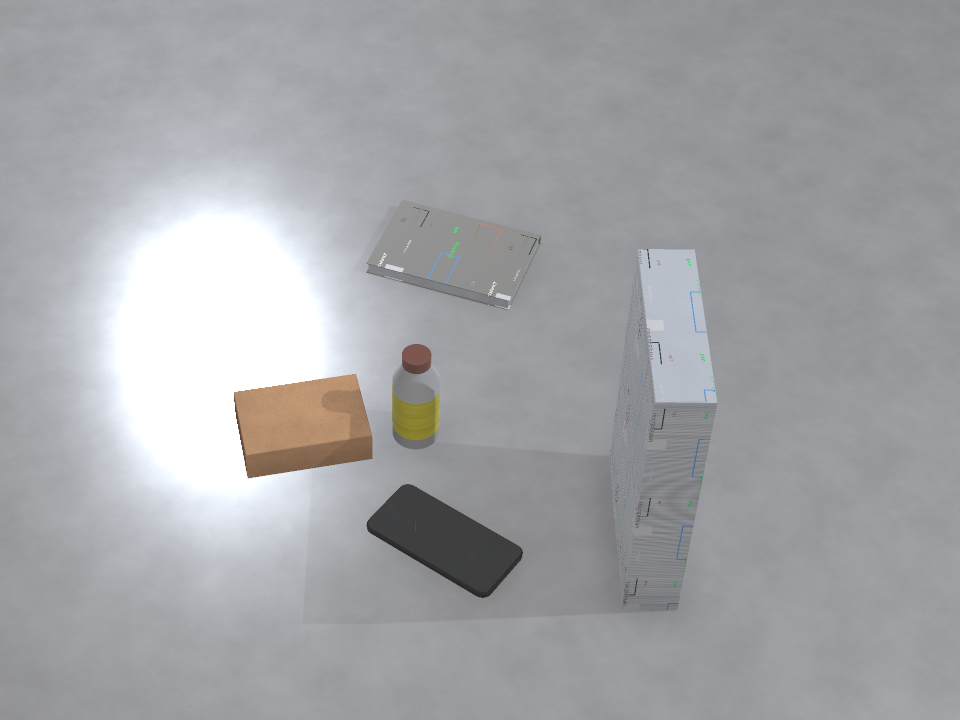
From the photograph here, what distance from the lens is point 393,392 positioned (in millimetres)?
1835

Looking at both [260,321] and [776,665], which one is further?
[260,321]

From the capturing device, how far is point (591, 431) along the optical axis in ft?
6.237

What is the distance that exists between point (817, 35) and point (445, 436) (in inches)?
34.70

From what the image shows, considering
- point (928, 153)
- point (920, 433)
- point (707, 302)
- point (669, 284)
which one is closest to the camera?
point (669, 284)

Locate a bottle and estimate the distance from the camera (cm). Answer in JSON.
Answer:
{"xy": [415, 399], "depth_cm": 181.9}

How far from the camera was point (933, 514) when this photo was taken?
1.838 meters

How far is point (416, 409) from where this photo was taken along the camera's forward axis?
1830 millimetres

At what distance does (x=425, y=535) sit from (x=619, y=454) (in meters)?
0.210

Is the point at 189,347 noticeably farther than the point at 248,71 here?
No

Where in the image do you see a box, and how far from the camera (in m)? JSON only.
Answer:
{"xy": [660, 428], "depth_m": 1.548}

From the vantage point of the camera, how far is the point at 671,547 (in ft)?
5.480

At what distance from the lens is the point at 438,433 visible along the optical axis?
6.191 ft

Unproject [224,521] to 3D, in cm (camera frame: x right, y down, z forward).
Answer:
(-25.7, 16.3, 180.0)

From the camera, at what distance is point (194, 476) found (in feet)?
6.035

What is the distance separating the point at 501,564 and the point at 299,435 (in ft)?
0.822

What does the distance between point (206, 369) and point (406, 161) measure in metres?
0.414

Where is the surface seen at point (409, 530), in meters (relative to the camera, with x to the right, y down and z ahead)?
(-0.071, 0.171, 1.790)

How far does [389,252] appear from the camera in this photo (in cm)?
206.0
